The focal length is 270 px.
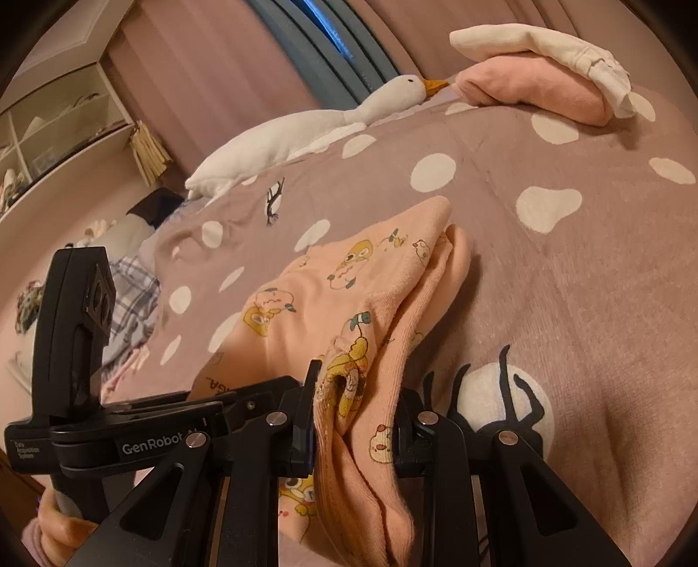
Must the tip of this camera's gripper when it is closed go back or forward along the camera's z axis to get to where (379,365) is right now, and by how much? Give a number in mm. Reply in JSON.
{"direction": "back", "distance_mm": 32}

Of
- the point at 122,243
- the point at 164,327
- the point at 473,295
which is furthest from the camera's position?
the point at 122,243

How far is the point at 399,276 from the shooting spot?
0.113 meters

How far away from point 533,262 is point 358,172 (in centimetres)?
32.0

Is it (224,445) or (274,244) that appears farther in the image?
(274,244)

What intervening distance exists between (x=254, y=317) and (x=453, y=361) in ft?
0.464

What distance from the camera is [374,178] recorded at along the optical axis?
0.369 m

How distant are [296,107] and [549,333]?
4.336ft

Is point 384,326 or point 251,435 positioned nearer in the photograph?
point 251,435

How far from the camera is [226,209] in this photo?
1.882 ft

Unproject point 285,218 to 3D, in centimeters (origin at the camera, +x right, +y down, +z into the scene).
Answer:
(-11.6, -15.0, 47.3)

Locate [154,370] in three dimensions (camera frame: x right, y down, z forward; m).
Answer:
(-0.368, 0.135, 0.403)

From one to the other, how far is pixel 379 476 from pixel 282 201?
0.496 metres

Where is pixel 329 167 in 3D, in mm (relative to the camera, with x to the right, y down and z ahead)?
(-33, -230, 430)

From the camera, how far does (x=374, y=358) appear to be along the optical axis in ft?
0.317

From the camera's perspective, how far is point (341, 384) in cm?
9.1

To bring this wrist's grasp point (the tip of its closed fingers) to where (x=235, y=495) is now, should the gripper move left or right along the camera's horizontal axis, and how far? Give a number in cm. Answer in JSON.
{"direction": "left", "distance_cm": 2.8}

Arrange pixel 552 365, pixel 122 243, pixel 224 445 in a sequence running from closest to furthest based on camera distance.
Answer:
pixel 224 445 → pixel 552 365 → pixel 122 243

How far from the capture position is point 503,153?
24.8cm

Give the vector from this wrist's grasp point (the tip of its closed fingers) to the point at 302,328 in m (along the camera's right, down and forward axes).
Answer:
(-0.031, -0.017, 0.048)

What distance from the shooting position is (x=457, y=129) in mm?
301

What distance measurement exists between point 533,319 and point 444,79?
1.136 m

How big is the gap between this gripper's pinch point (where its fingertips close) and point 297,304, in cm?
8.2

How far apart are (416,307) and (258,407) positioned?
3.68 inches

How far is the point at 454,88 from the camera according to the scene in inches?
11.15

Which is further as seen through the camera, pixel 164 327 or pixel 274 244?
pixel 164 327

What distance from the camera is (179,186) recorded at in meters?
1.415
